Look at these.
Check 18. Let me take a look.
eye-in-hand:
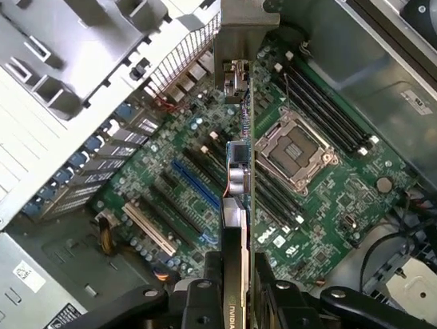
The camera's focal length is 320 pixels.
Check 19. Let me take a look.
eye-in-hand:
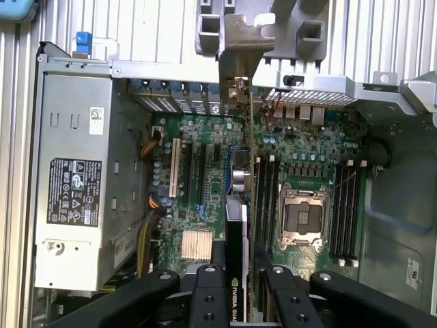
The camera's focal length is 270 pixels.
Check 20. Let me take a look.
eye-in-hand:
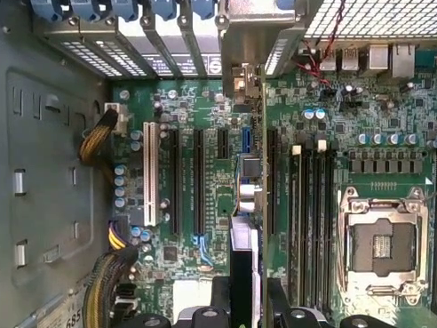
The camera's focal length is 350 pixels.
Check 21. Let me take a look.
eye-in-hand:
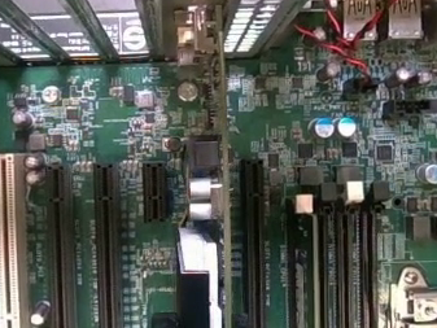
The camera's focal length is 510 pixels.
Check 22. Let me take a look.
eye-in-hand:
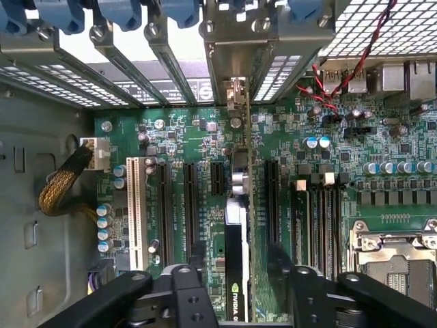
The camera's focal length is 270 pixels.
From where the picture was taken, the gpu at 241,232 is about six inches away.
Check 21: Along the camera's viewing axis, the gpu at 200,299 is six inches out.
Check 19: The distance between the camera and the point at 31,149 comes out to ten inches.
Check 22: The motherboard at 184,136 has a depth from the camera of eight inches.
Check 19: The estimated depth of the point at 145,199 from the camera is sixteen inches.
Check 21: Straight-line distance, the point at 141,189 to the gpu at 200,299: three inches.
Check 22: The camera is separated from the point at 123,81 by six inches.
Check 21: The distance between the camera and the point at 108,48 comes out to eight inches.
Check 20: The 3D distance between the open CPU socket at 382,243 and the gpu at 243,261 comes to eight inches.
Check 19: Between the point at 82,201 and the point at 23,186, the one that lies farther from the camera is the point at 23,186.
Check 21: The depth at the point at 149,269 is eight inches.
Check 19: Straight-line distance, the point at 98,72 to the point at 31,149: four inches.
